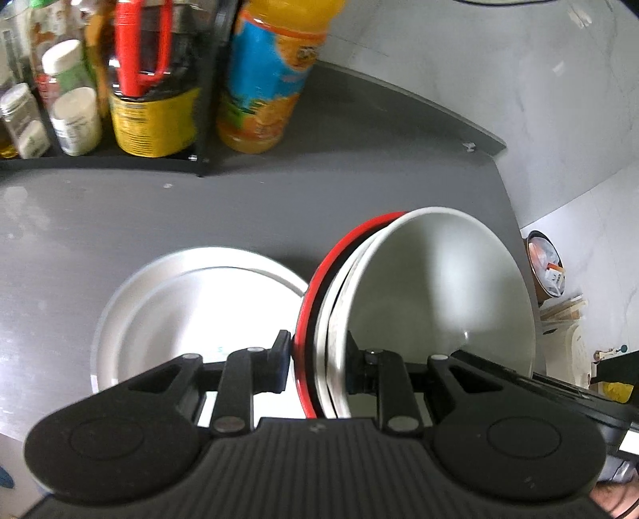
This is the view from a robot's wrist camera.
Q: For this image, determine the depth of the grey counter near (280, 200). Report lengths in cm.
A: Around 33.3 cm.
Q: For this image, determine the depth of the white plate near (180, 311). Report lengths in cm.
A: Around 24.6 cm.
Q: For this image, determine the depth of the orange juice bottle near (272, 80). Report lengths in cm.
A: Around 23.5 cm.
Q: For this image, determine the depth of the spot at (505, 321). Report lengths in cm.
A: Around 18.6 cm.
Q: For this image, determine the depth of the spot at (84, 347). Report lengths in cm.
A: Around 21.0 cm.
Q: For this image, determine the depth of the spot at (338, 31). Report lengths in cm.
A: Around 32.5 cm.
